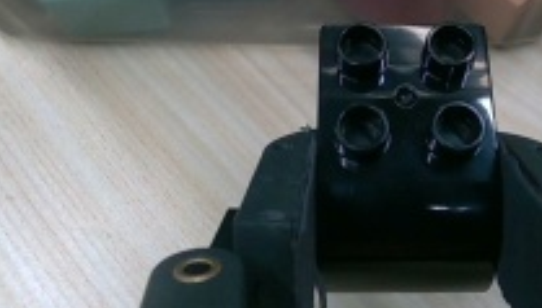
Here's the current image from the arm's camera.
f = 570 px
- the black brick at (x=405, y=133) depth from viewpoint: 97 mm
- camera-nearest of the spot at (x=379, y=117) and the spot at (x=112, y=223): The spot at (x=379, y=117)
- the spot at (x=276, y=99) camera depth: 173 mm
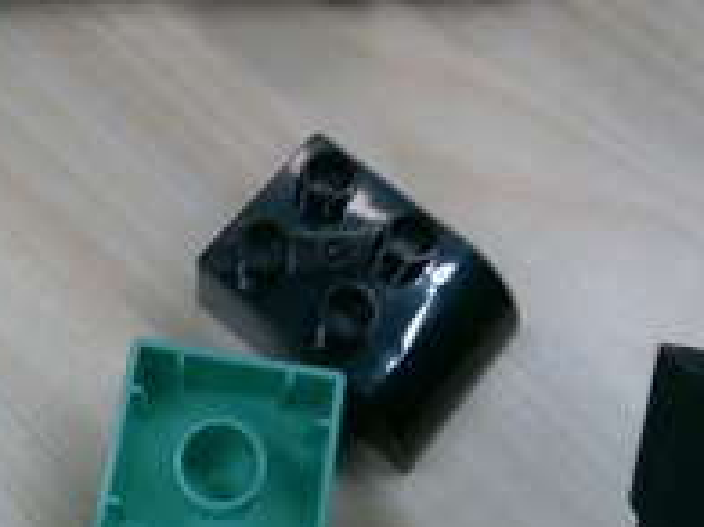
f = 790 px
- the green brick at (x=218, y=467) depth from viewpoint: 117 mm
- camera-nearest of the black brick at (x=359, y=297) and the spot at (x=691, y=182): The black brick at (x=359, y=297)
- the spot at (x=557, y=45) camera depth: 176 mm
